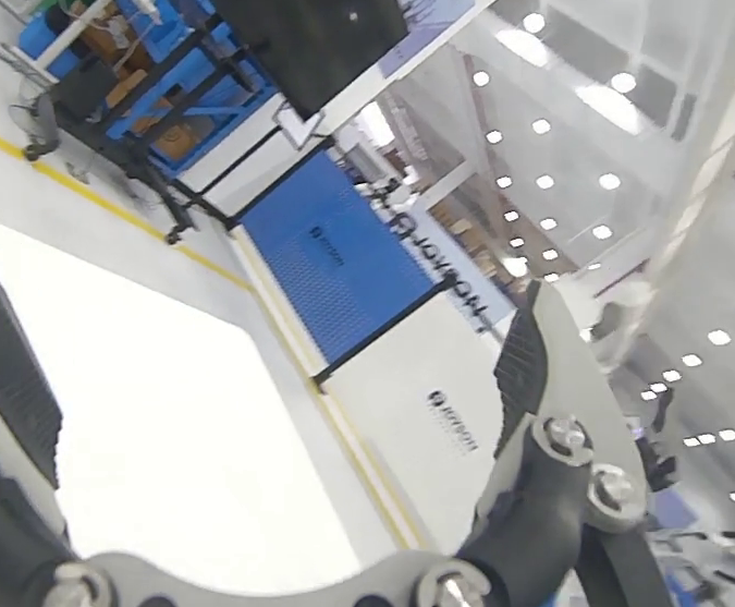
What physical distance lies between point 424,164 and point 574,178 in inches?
86.92

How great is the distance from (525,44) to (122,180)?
5066 millimetres

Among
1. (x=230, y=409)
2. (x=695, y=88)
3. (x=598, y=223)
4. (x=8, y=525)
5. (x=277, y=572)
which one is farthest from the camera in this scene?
(x=598, y=223)

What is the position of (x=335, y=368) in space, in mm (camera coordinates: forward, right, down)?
(3675, -222, 451)

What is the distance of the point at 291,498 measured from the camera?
68.7 centimetres

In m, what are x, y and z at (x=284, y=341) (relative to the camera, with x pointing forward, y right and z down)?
(3.673, -0.583, 0.269)

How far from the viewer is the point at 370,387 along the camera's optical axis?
3604 mm

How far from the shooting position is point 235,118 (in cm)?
349.2

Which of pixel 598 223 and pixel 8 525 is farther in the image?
pixel 598 223

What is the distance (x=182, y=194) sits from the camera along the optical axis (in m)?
3.513

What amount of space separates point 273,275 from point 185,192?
0.951 metres

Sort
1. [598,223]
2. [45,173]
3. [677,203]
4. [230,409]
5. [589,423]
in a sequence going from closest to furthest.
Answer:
[589,423]
[230,409]
[45,173]
[677,203]
[598,223]

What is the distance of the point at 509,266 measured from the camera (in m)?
8.081

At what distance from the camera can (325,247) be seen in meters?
3.934

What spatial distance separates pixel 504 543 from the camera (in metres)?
0.094

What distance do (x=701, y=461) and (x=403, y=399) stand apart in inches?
249.42

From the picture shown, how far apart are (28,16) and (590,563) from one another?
425.9cm

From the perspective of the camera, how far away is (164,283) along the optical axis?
2594 millimetres

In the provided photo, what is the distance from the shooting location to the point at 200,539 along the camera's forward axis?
1.584ft

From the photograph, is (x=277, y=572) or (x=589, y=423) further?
(x=277, y=572)

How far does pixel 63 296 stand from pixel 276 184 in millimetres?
3801

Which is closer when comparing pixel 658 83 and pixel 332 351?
pixel 332 351

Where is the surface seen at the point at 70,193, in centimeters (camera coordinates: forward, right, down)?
(233.3, -145.8, -53.8)
